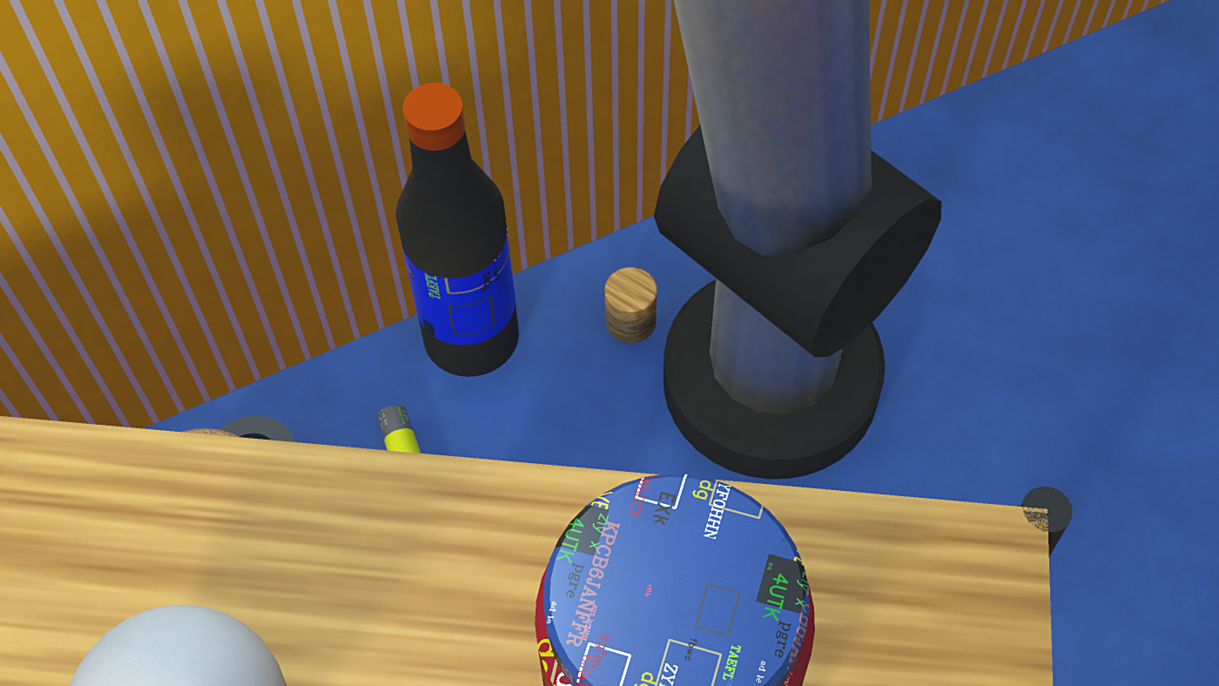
I want to know how far the point at (55, 237) is from the camera. Give it in cm.
136.3 cm
I want to know how far the point at (1121, 297) is from the camera. Give it in cm.
103.5 cm
I want to know how far the bottle at (454, 241) is from the camera. Give it in cm.
88.6 cm
